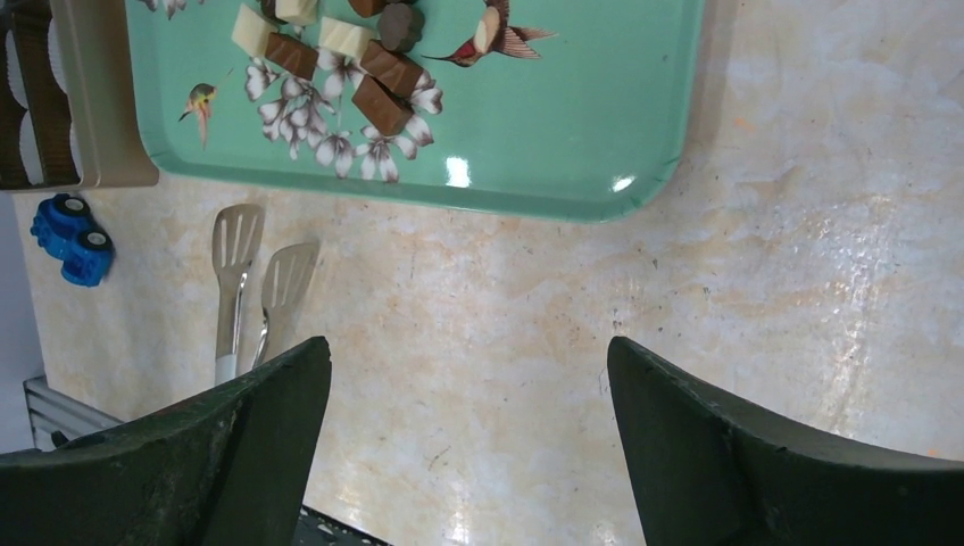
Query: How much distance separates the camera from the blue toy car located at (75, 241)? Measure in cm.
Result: About 49.4 cm
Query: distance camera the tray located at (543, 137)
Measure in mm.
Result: About 278 mm
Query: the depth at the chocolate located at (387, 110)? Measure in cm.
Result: About 30.2 cm
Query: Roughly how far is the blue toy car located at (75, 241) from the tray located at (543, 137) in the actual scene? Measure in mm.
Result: About 500 mm
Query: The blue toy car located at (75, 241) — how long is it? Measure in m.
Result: About 0.095 m
